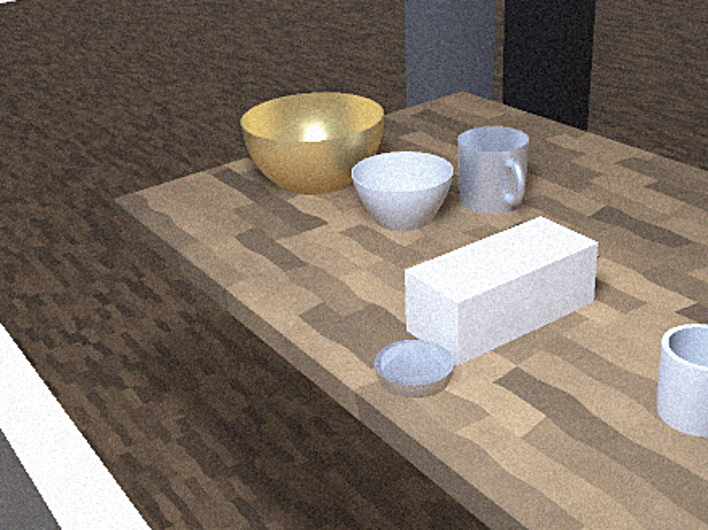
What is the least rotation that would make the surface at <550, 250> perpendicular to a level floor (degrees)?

about 89°

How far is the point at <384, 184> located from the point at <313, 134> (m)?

about 0.174 m

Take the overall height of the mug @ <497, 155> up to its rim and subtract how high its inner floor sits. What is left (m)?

about 0.069 m

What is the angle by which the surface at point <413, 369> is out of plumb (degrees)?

about 90°

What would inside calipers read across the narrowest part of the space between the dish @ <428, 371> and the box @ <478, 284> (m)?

about 0.004 m

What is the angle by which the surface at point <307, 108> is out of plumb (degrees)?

about 9°

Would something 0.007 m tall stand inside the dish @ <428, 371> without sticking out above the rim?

yep

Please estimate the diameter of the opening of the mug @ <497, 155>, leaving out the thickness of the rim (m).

about 0.072 m

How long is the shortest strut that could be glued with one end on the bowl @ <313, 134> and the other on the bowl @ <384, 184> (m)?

about 0.020 m

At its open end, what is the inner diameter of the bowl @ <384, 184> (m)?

about 0.106 m

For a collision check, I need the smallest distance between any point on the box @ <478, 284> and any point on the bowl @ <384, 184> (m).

about 0.125 m

